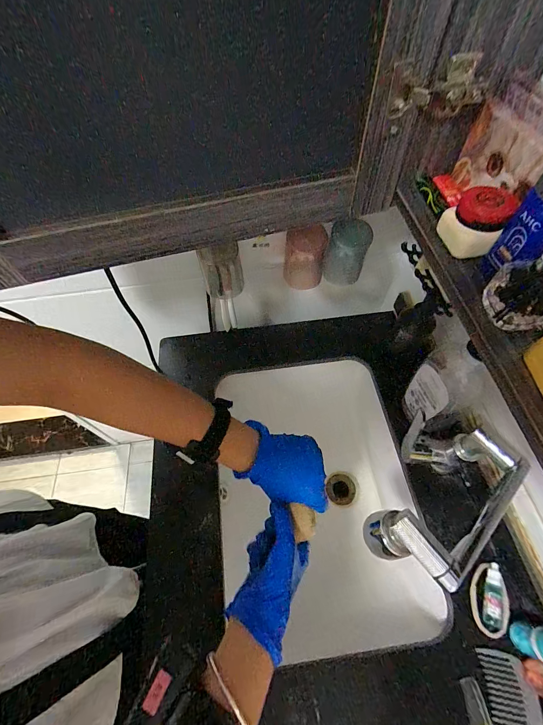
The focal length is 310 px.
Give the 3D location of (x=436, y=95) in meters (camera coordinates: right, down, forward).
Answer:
(0.161, -0.260, 0.307)

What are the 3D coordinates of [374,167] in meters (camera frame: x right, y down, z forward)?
(0.118, -0.223, 0.360)

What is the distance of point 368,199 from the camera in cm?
39.5

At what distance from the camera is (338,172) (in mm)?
353

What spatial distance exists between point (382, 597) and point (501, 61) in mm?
669

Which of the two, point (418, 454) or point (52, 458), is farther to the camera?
point (52, 458)

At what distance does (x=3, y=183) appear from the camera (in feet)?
0.890

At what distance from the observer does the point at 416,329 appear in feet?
1.644

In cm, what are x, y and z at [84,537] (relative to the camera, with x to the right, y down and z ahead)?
(-26.4, 24.7, 44.4)

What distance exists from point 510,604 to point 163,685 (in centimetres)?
43.1

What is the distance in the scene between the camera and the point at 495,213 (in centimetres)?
29.8

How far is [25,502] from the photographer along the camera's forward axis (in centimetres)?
43.4

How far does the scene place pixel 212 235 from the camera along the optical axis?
1.241 ft

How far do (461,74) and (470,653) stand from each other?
25.63 inches

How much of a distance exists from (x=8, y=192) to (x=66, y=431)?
137.0 cm

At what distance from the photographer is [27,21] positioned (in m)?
0.114

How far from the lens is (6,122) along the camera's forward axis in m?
0.210

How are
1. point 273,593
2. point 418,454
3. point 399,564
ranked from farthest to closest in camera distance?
point 399,564
point 418,454
point 273,593

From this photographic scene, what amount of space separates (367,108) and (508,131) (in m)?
0.136

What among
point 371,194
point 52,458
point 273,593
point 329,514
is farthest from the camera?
point 52,458

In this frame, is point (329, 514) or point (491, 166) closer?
point (491, 166)

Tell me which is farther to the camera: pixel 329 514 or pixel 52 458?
pixel 52 458

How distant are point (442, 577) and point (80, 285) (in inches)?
27.38
